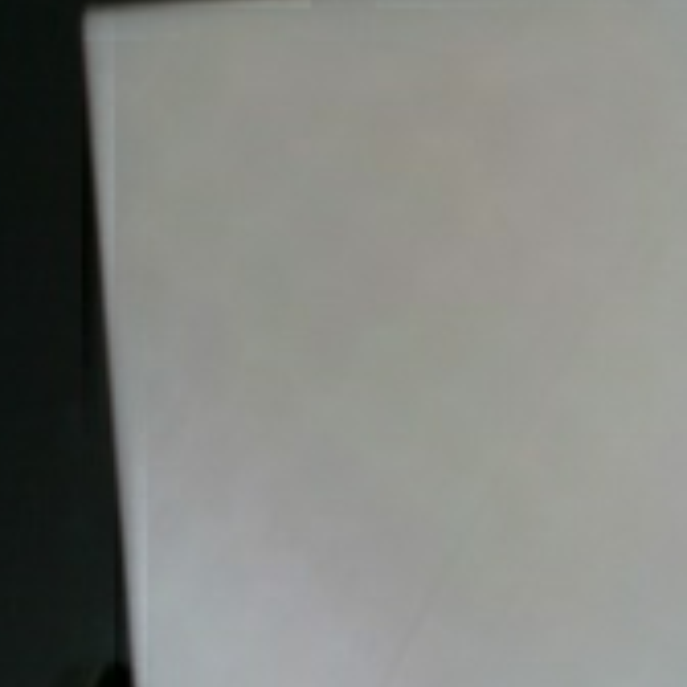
- Depth of the spot at (x=34, y=153) from the viewer?
1. 456 mm 2. 224 mm 3. 1880 mm 4. 925 mm
- 2
- How far into the scene is the spot at (x=67, y=96), counting from the camera?
1. 221 mm 2. 156 mm
- 1
- What depth does the camera see the spot at (x=92, y=259) at?
1. 229 mm 2. 367 mm
- 1
- Please tell me the depth of the spot at (x=104, y=402) as seen from the camera.
1. 411 mm 2. 78 mm 3. 136 mm 4. 237 mm
- 4
